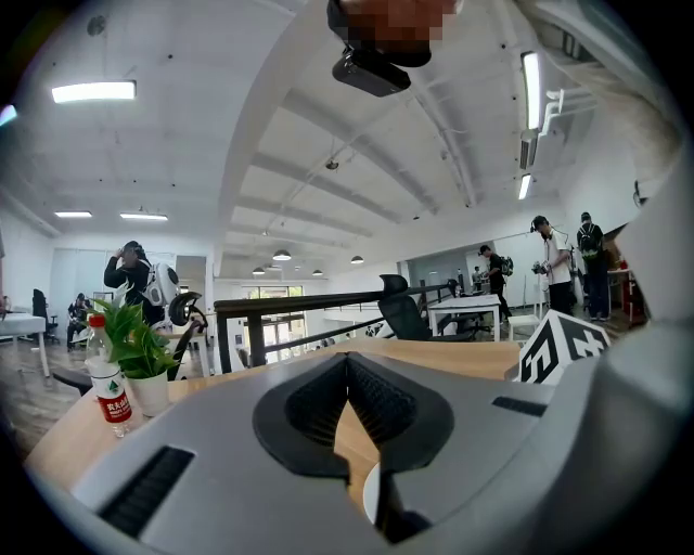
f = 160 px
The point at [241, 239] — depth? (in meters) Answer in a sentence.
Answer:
From where the picture was taken, the point at [241, 239] is about 5.106 m away.
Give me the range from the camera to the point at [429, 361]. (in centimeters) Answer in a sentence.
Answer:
The z-distance from the camera to the point at [429, 361] is 48.5 cm.
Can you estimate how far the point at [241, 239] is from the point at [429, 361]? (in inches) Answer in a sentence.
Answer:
The segment joining the point at [429, 361] and the point at [241, 239] has a length of 246.6 in.
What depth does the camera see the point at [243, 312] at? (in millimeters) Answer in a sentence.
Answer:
Seen from the camera, the point at [243, 312] lies at a depth of 647 mm.
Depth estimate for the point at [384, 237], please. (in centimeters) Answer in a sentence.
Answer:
The z-distance from the camera to the point at [384, 237] is 609.2 cm.
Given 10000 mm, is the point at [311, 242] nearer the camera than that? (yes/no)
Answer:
Yes.
